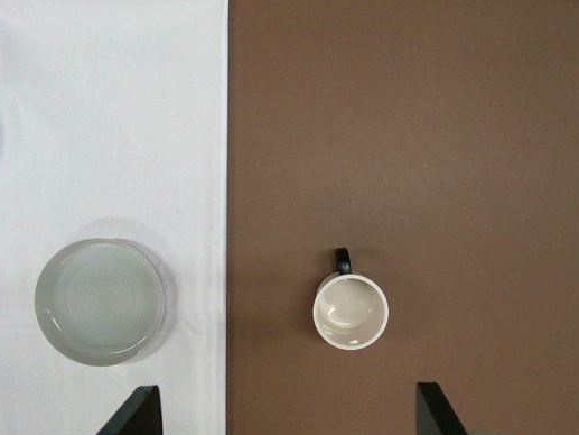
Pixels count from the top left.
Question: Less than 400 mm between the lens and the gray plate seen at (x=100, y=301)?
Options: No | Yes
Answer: No

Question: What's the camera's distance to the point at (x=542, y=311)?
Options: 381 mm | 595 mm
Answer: 595 mm

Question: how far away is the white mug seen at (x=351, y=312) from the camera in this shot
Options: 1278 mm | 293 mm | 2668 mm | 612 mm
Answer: 612 mm

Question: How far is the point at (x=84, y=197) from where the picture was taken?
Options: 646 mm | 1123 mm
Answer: 646 mm

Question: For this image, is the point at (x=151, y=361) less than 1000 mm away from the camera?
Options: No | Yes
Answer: Yes

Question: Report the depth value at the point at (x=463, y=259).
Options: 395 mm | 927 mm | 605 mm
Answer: 605 mm

